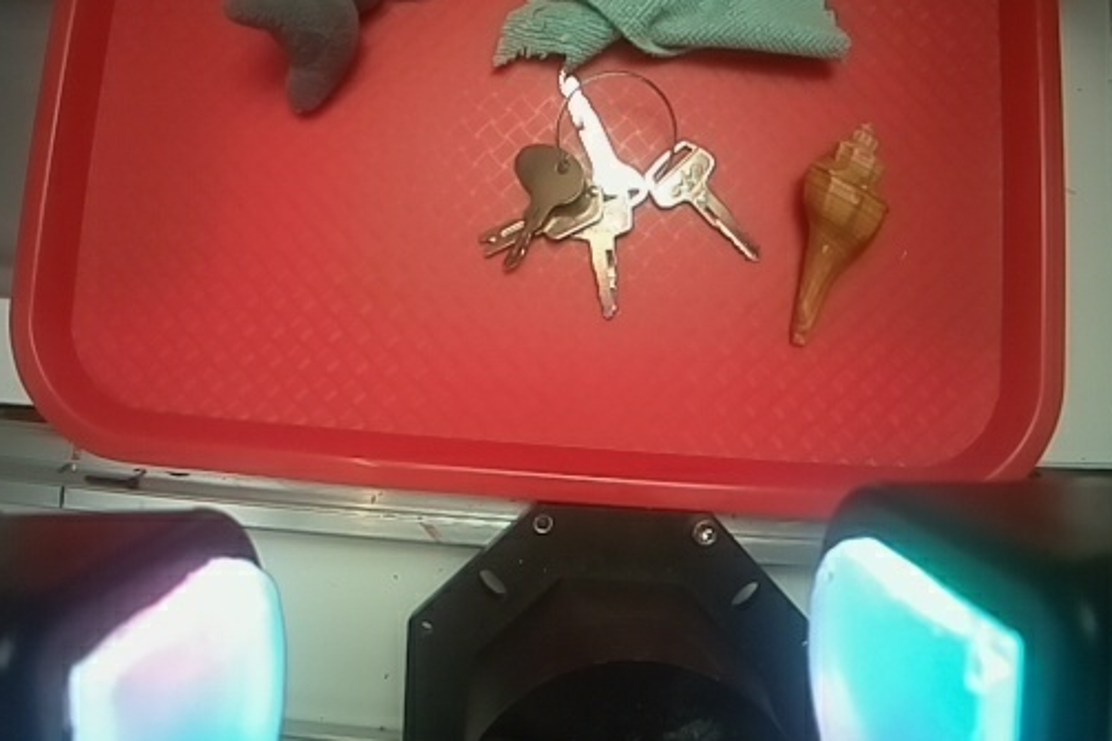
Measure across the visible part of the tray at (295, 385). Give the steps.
True size ≈ 41.8 cm
Edge pixels: (44, 93), (1058, 163)
Size in the image = √((1058 − 44)² + (163 − 93)²) = 1016 px
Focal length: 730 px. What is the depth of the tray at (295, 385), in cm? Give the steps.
Depth = focal length × true size ÷ size in the image = 730 × 41.8 ÷ 1016 = 30.0 cm
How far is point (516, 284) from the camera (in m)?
0.295
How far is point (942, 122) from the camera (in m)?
0.298
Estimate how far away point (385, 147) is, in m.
0.301
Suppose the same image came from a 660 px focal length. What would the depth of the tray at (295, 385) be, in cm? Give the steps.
Depth = focal length × true size ÷ size in the image = 660 × 41.8 ÷ 1016 = 27.2 cm
